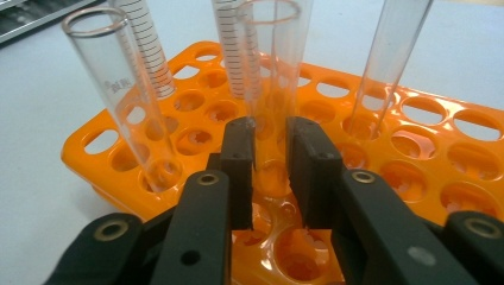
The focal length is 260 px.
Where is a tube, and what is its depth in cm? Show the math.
Pixel: (139, 127)
Opposite edges: (107, 108), (150, 85)
Size in pixels = √((150 - 107)² + (108 - 85)²) = 49 px
Actual size ≈ 1.5 cm
Distance from the camera = focal length · actual size / size in pixels = 260 · 1.5 / 49 = 8.0 cm
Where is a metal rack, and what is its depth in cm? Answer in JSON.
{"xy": [25, 14], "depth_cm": 33.2}
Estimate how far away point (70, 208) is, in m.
0.16
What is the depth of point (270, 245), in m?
0.08
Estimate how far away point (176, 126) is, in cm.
13.7
